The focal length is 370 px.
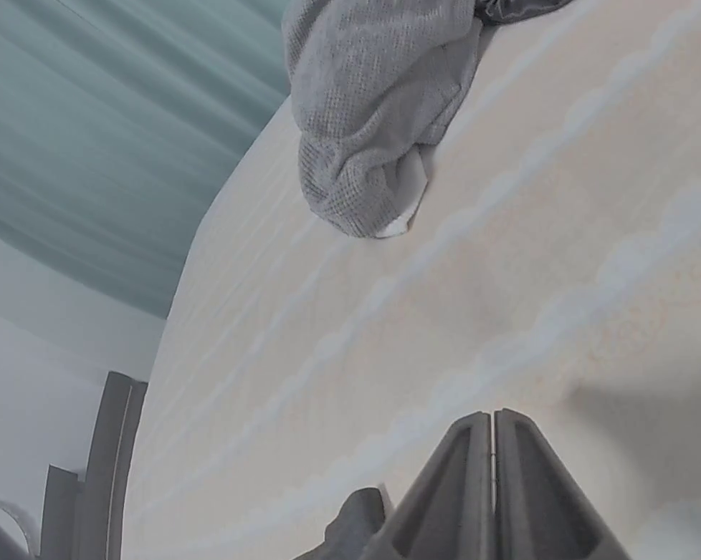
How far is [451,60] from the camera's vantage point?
22.4 centimetres

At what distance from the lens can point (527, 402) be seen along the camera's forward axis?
113mm

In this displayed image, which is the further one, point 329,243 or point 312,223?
point 312,223

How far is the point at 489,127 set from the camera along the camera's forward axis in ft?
0.614

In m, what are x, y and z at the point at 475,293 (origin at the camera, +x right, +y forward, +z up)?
(0.052, 0.151, -0.006)

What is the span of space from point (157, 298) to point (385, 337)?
2534 millimetres

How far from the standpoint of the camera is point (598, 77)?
0.423 feet

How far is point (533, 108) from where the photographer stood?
16.1 centimetres

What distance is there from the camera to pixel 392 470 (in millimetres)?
157

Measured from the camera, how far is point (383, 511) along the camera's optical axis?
14.7 cm

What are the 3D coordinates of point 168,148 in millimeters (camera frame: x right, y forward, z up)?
(-836, 1603, 541)

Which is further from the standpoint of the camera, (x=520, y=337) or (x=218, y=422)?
(x=218, y=422)

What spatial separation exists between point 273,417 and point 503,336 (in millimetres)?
199

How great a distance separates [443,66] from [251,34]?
132.0cm

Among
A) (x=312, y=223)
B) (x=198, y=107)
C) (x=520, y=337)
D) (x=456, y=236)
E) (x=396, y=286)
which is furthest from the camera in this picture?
(x=198, y=107)

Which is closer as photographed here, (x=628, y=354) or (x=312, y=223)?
(x=628, y=354)

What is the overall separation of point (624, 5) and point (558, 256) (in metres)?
0.153

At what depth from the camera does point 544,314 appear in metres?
0.118

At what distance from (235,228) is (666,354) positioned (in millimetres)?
705

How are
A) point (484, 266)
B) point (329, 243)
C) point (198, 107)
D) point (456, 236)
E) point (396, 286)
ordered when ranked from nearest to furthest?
point (484, 266), point (456, 236), point (396, 286), point (329, 243), point (198, 107)

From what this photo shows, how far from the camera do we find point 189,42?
4.121 ft

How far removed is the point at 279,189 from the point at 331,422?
0.394 meters

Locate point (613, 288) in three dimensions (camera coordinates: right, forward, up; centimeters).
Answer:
(8.2, 9.8, -0.5)
